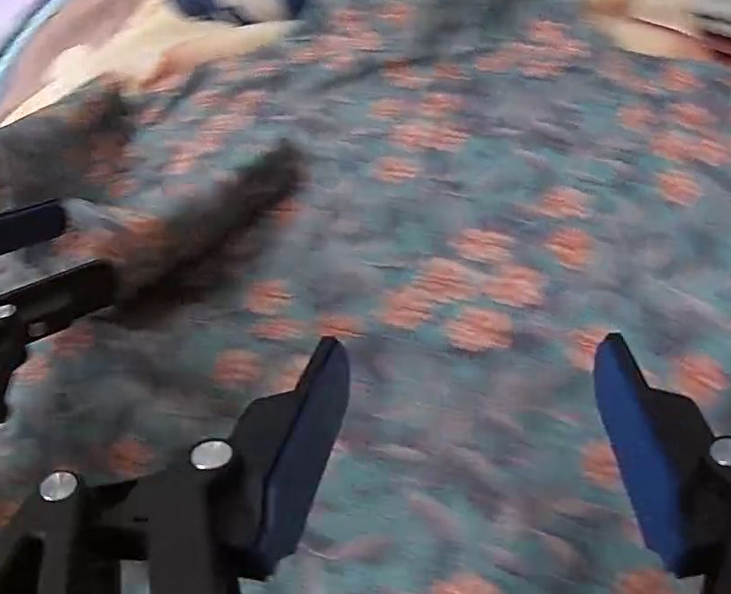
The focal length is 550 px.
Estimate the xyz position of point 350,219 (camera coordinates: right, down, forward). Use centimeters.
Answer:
(-0.7, -3.6, 25.6)

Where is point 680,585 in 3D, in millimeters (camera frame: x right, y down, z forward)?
(85, 90, 125)

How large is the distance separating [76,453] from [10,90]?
0.654m

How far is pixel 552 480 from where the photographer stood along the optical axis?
0.532ft

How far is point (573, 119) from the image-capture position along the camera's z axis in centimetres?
24.7

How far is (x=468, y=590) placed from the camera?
150 millimetres

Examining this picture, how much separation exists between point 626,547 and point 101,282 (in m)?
0.197

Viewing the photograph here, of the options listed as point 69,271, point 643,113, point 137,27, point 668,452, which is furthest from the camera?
point 137,27

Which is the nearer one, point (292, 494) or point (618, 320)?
point (292, 494)

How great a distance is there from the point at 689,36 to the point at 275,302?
30.2 centimetres

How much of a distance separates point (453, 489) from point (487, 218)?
4.69 inches

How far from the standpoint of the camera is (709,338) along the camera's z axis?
166 millimetres

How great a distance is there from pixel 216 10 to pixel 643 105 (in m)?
0.407

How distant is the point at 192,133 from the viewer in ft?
1.098

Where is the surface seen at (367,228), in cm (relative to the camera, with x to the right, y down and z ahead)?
(0.1, -3.1, 25.0)

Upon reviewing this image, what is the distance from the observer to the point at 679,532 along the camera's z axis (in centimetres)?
6.3

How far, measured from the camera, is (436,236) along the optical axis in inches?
9.29

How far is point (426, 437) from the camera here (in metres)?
0.184

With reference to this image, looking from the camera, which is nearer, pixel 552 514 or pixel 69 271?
pixel 552 514

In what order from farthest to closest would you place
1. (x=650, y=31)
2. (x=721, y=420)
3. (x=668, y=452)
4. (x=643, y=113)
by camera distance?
1. (x=650, y=31)
2. (x=643, y=113)
3. (x=721, y=420)
4. (x=668, y=452)

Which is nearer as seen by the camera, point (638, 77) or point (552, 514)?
point (552, 514)

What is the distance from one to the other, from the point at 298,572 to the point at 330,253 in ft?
0.455

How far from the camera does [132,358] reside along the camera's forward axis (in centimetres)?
23.0
